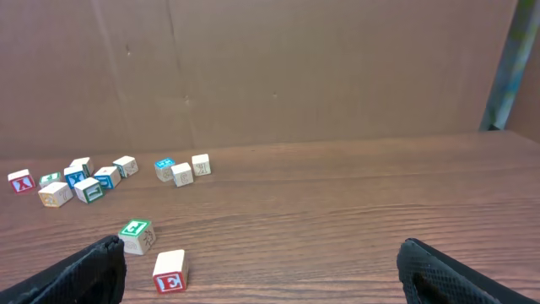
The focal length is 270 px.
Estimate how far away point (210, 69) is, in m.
0.56
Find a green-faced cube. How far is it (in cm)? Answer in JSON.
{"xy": [136, 236], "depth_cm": 33.5}
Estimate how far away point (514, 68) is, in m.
0.56
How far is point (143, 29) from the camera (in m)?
0.53
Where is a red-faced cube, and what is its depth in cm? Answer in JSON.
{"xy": [170, 269], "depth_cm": 28.7}
